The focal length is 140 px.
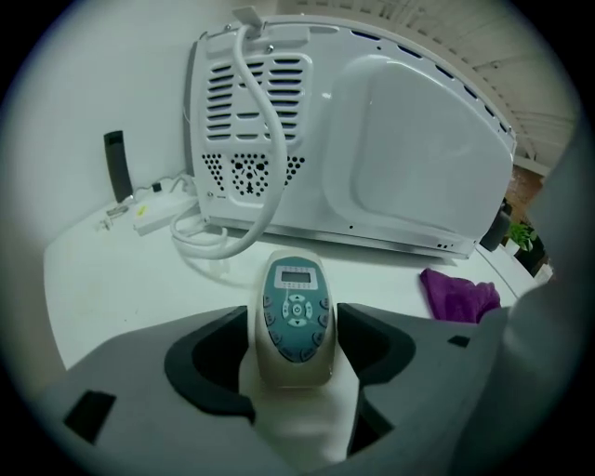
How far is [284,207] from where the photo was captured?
155 mm

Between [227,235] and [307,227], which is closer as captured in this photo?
[307,227]

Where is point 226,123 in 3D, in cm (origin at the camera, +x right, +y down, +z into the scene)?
(-6.9, -11.2, 10.8)

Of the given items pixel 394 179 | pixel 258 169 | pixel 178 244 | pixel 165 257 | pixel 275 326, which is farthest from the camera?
pixel 178 244

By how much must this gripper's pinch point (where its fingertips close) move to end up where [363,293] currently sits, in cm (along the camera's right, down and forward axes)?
(7.1, 1.4, 4.1)

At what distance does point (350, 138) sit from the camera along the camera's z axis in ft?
0.326

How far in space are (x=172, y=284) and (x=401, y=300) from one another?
277 millimetres

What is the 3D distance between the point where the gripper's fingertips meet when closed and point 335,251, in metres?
0.106

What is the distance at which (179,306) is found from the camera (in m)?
0.111

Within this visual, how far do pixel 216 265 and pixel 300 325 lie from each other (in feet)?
0.446

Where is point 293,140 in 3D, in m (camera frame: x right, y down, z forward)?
(-0.003, -0.088, 0.115)

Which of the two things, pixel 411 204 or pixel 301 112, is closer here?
pixel 301 112

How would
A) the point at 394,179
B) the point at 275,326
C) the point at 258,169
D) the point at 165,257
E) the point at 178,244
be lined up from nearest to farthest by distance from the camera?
the point at 275,326 → the point at 394,179 → the point at 258,169 → the point at 165,257 → the point at 178,244

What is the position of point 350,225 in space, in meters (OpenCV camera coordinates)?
(0.061, -0.012, 0.153)

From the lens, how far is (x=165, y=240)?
7.37 inches

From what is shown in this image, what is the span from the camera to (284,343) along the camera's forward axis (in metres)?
0.074

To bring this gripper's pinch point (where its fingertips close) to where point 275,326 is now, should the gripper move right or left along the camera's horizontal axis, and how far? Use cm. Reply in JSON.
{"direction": "left", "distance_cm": 2.1}

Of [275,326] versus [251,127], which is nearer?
[275,326]

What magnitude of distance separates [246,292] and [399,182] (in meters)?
0.189

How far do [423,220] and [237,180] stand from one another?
21.8cm

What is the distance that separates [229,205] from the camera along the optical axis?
16.4 centimetres

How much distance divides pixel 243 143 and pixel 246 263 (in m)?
0.138

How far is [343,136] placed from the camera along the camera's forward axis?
10.0cm

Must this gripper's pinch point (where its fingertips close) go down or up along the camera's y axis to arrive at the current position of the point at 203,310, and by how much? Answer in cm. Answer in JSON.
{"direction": "down", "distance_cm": 2.0}

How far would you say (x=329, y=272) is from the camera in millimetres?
172

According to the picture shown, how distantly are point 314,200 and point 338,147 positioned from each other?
56mm

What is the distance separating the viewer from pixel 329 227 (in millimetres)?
159
